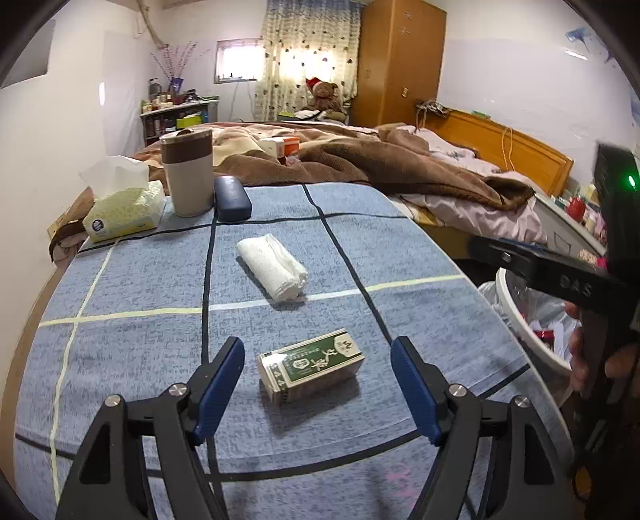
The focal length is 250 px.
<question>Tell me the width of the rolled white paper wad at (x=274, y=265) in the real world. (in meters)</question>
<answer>0.044 m wide.</answer>
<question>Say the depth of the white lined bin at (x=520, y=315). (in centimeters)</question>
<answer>23.6 cm or so.</answer>
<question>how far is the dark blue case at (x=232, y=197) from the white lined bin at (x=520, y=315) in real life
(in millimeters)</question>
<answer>approx 448 mm</answer>
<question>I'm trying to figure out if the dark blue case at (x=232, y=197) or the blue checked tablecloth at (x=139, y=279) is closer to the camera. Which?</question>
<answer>Looks like the blue checked tablecloth.</answer>
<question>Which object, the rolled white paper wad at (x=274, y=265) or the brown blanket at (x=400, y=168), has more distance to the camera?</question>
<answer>The brown blanket is the more distant one.</answer>
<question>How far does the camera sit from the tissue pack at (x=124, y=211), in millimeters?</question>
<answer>Depth: 277 mm.</answer>
